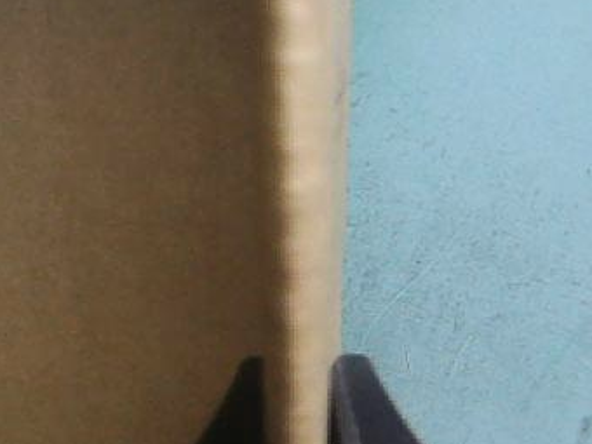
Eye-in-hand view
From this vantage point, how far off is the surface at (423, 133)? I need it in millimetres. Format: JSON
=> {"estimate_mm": 509}
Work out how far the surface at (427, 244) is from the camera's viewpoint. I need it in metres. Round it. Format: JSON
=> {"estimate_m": 0.48}
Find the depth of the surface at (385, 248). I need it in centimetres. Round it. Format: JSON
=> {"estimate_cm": 48}
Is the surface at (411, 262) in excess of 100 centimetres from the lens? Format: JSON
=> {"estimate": false}
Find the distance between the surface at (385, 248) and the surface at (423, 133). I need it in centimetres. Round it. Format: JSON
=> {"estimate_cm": 8}
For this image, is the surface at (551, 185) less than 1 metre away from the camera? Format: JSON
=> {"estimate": true}
